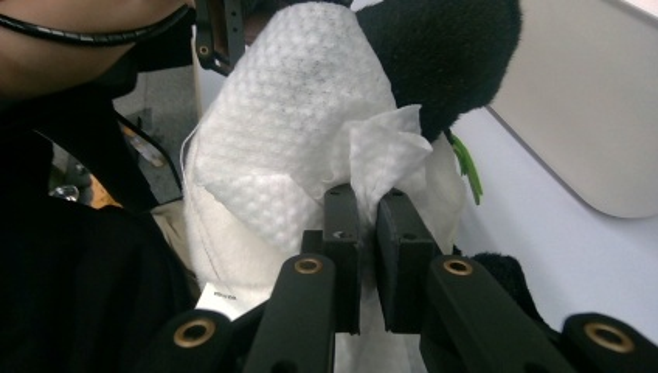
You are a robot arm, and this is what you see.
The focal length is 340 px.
With the white wipe at pixel [311, 140] as zero, what's the depth of the panda at pixel [443, 47], in centimetres?
2.8 cm

Quick sanity check: point [481, 55] more than 9 cm out from the camera?
yes

Is it point [498, 128] or point [467, 36] that's farther from the camera?
point [498, 128]

whats closer to the camera point [101, 355] or point [391, 355]
point [391, 355]

Depth reading at point [502, 230], in centimetres?
27.0 cm

how far away is point [488, 143] from the camera in this shot
Report lengths in centimetres.
31.6 cm

I'd like to know the distance between the panda at pixel [443, 47] and the white wipe at pixel [311, 140]. Report lengths in centimetres.
6.9 cm

